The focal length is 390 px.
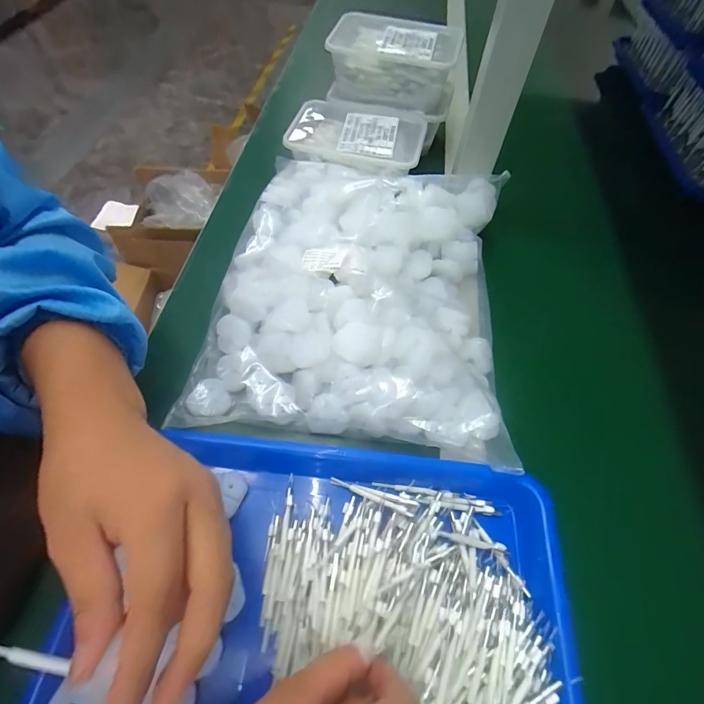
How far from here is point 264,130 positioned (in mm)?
566

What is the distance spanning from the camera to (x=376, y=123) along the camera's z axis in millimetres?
509

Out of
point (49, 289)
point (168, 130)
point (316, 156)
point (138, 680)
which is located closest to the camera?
point (138, 680)

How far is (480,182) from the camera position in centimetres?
45.1

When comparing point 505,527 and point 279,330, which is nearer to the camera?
point 505,527

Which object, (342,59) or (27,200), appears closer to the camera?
(27,200)

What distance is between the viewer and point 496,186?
1.541ft

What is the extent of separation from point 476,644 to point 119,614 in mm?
209

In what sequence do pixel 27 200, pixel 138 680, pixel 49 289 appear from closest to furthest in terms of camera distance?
pixel 138 680 → pixel 49 289 → pixel 27 200

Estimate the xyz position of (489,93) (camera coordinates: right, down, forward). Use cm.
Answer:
(16.6, -31.1, 46.4)

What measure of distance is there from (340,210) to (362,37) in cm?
25.8

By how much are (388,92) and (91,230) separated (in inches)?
16.35

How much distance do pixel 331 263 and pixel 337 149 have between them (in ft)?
0.68

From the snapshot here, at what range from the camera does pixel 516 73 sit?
407mm

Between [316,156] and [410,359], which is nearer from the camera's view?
[410,359]

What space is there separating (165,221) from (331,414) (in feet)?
2.19

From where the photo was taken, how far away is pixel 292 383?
0.35 metres

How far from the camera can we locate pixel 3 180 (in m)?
0.27

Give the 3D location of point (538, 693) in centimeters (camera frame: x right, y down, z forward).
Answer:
(11.4, 20.8, 23.5)

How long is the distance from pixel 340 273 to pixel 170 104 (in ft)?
5.46

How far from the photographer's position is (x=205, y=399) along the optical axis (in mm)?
343

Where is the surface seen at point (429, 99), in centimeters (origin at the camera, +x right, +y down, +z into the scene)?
(10.7, -34.8, 53.1)

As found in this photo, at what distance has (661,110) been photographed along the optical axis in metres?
0.64
